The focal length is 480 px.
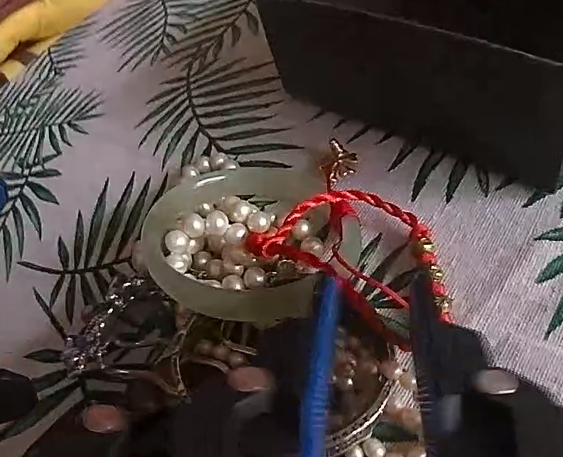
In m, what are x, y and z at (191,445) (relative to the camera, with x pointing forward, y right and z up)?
(0.068, -0.015, -0.033)

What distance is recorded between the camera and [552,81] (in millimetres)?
110

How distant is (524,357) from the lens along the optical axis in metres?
0.123

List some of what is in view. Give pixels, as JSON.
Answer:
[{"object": "red cord", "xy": [344, 222]}]

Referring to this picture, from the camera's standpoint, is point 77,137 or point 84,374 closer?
point 84,374

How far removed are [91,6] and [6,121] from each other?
1.192 feet

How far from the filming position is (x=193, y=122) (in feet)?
0.744

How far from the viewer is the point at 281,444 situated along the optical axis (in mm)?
73

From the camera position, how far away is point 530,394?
7.0 cm

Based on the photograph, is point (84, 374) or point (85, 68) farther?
point (85, 68)

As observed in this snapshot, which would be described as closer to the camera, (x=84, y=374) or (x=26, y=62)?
(x=84, y=374)

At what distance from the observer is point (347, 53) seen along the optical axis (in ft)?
0.519

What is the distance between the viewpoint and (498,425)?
2.74 inches

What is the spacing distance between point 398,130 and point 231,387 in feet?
0.416

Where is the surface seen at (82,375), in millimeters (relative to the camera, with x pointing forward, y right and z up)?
(164, -76, -56)

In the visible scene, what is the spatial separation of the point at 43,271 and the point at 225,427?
16.3cm

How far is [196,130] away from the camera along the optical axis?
0.223m

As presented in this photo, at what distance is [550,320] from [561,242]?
29 mm
